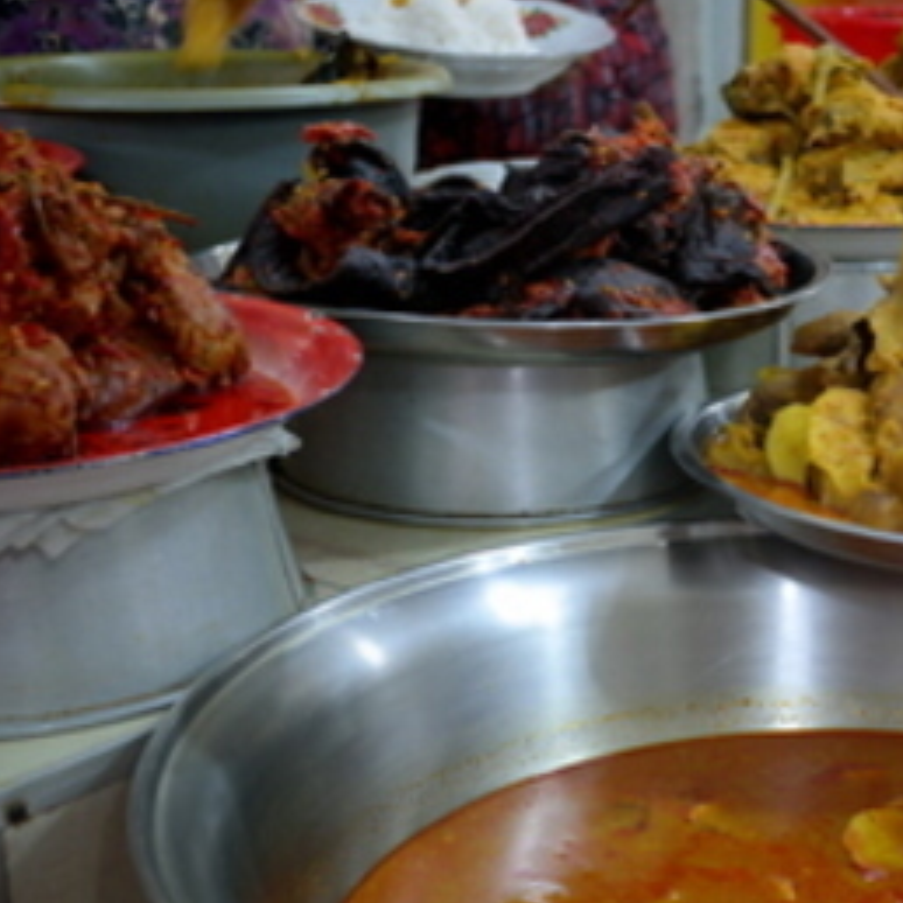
Input: What distance is the white ceramic plate seen at (477,68) from the camera at? I need it in feet. Just the number.
Output: 5.0
